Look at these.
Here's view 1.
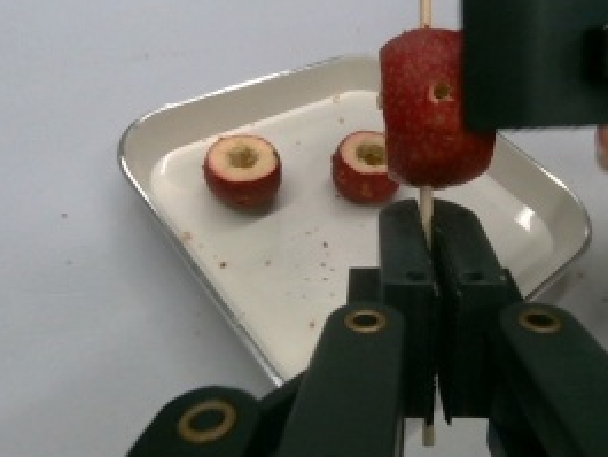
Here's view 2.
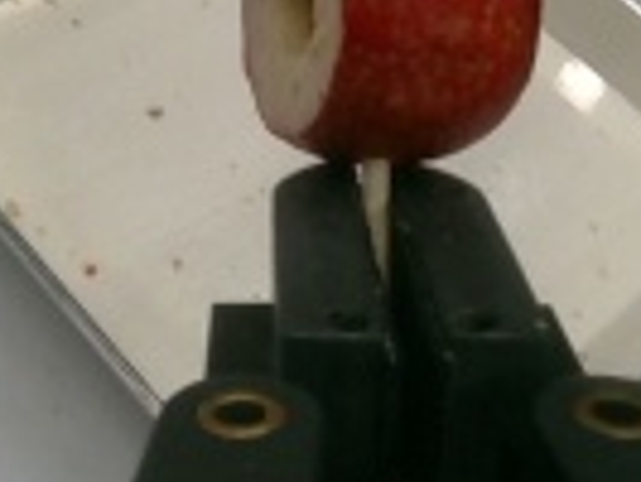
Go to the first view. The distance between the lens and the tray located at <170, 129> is 21.4 centimeters.
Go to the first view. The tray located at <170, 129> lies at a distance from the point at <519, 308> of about 17.9 centimeters.
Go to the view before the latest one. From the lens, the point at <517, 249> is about 19.9 centimeters away.
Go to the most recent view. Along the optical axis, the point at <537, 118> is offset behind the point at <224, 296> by 4.7 centimeters.
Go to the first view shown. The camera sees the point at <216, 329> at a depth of 16.9 centimeters.
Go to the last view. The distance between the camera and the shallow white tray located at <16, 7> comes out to 21.4 centimeters.
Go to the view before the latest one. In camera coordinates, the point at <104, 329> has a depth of 16.7 centimeters.
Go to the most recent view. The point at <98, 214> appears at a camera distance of 19.1 centimeters.
